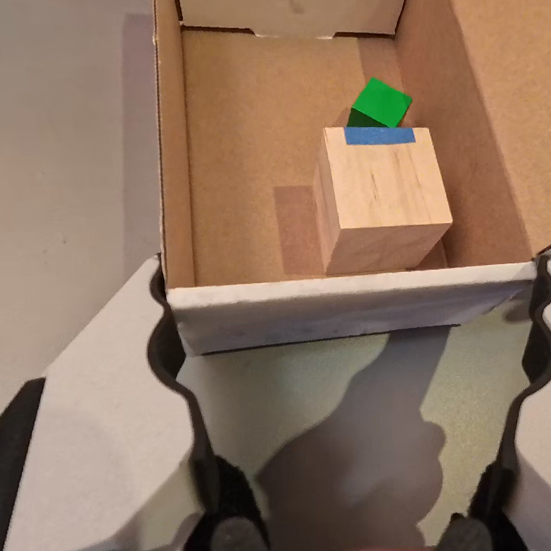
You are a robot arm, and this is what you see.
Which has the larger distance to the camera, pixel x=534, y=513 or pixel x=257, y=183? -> pixel x=257, y=183
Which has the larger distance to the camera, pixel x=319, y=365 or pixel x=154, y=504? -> pixel x=319, y=365
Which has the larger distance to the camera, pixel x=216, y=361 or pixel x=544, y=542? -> pixel x=216, y=361
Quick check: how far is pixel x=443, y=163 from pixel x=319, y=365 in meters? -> about 0.094 m
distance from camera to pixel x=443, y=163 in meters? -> about 0.172 m
